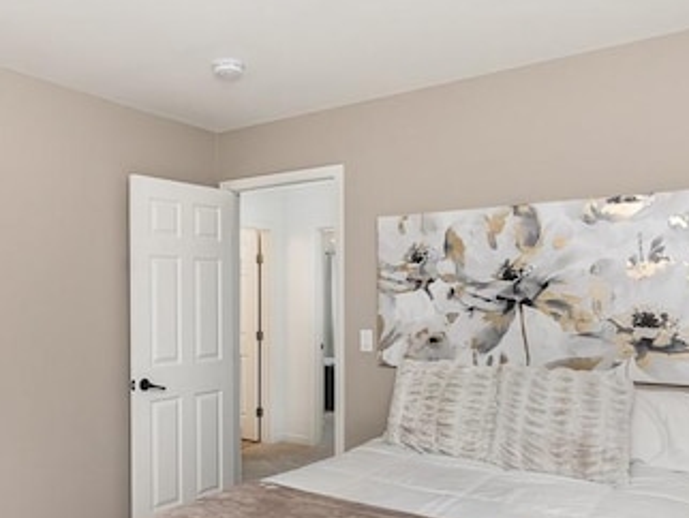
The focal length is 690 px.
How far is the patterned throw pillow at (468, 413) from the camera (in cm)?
277.7
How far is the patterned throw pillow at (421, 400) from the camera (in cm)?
294.9
